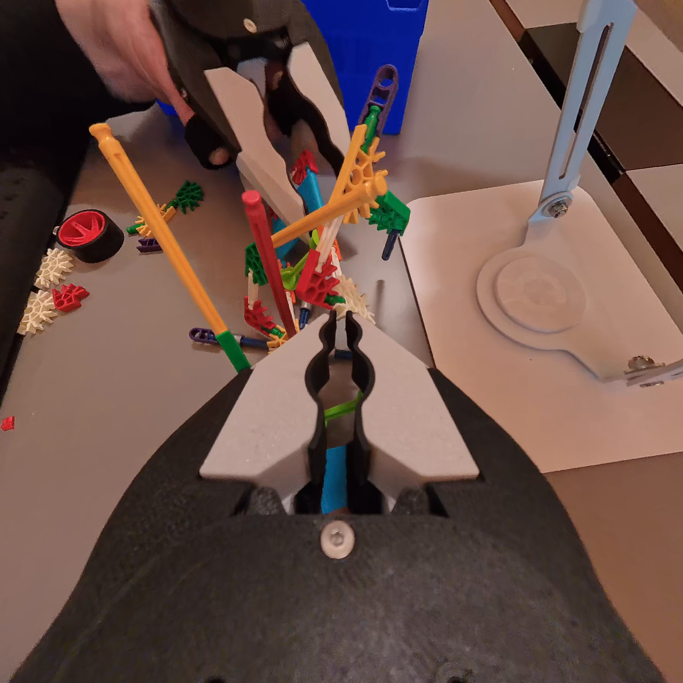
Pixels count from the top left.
> please estimate depth for the light green rod @ (342, 408)
(Unit: m) Format: JSON
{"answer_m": 0.182}
> Which of the red connector @ (70, 295) and the point at (402, 138) is at the front, depth-wise? Format: JSON
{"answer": "red connector @ (70, 295)"}
> Please compute the straight-line distance between the light green rod @ (342, 408) and the point at (402, 138). (Unit: m) Format: JSON
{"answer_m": 0.280}
> Compare the depth of the point at (366, 446) and the blue bin @ (369, 55); which is closer to the camera? Format: JSON
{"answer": "point at (366, 446)"}
